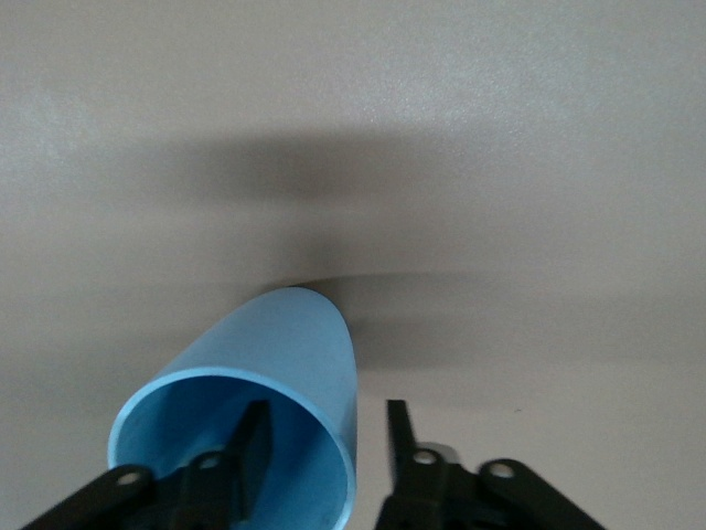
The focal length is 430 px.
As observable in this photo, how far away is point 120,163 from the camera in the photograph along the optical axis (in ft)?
0.69

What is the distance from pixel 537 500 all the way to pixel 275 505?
0.315 ft

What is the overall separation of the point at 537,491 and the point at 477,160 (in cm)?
14.2

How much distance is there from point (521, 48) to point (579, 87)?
0.102 ft

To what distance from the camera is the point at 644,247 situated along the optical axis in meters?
0.20

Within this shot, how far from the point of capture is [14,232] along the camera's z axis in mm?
226

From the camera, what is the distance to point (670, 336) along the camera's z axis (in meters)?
0.21

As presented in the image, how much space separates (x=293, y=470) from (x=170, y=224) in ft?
0.44

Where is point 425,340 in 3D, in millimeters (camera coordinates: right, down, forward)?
(36, 39, 225)

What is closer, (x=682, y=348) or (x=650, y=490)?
(x=682, y=348)

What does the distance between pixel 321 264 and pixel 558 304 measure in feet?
0.40

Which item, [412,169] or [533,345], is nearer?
[412,169]

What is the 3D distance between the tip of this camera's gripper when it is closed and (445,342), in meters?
0.09

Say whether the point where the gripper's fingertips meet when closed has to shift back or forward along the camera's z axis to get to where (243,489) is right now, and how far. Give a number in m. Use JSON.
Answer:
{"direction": "back", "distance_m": 0.042}

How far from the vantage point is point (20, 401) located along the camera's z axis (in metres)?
0.26

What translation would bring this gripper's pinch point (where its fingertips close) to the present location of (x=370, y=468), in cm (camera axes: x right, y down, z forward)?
(1.9, 5.9, 8.7)

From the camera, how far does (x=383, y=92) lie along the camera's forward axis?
7.55 inches

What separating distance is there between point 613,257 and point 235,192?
18.7 cm

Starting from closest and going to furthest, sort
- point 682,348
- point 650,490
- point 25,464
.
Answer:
1. point 682,348
2. point 650,490
3. point 25,464

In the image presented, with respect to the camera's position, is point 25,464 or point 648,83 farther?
point 25,464

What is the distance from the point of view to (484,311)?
218 mm

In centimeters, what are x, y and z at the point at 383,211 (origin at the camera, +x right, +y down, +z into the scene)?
(1.3, -2.7, 20.7)

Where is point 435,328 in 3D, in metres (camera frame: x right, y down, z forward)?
(0.041, 0.032, 0.222)

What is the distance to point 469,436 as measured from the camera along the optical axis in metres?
0.24

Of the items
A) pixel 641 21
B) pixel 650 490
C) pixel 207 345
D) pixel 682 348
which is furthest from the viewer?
pixel 650 490

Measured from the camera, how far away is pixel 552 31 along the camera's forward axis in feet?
0.59

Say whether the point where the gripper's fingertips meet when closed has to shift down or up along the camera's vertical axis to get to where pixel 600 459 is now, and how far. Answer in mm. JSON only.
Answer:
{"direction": "down", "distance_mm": 48}
